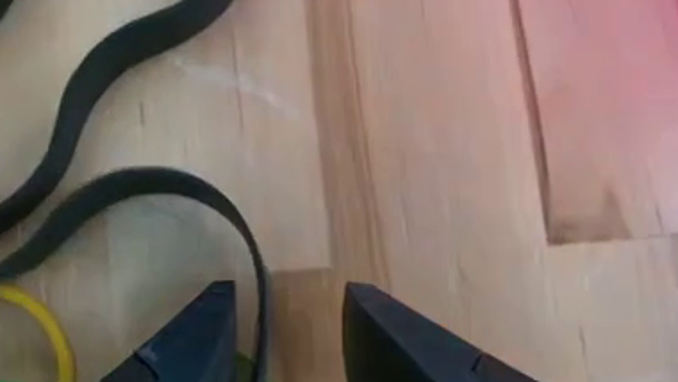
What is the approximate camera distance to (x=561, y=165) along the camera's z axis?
0.13 metres

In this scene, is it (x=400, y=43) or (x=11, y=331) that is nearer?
(x=11, y=331)

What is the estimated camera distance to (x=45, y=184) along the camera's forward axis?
10.7 centimetres

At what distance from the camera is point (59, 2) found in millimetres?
116

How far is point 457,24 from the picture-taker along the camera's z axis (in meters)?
0.13

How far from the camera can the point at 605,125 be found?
0.13m

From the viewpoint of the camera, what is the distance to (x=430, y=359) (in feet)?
0.25

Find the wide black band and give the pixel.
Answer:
[16,91]

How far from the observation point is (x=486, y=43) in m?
0.13

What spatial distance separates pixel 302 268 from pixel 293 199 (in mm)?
14

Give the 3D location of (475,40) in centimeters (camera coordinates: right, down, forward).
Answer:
(2.8, -3.1, 12.9)

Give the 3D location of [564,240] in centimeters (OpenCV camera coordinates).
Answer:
(4.4, 1.0, 12.4)

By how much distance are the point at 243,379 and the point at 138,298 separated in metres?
0.03

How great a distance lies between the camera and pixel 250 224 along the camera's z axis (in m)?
0.12

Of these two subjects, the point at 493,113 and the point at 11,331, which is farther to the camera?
the point at 493,113

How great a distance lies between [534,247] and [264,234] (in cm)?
5.4

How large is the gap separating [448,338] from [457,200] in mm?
43

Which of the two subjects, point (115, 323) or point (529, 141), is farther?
point (529, 141)
